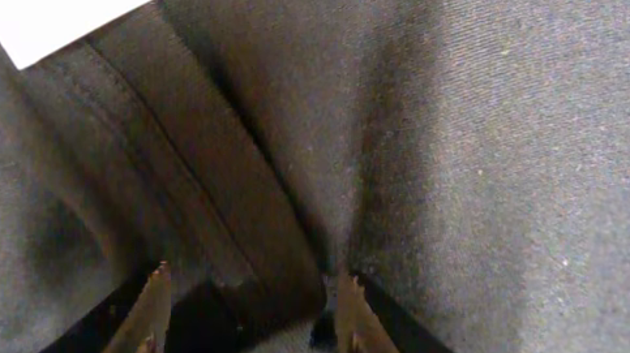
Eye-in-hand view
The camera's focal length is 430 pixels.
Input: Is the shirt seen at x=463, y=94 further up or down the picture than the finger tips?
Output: up
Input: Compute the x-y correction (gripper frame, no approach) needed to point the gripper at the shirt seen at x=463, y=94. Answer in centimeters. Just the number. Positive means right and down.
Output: (5, -4)
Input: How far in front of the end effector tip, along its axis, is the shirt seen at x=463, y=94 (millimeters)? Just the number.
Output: 18
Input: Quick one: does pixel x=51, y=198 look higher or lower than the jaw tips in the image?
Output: higher
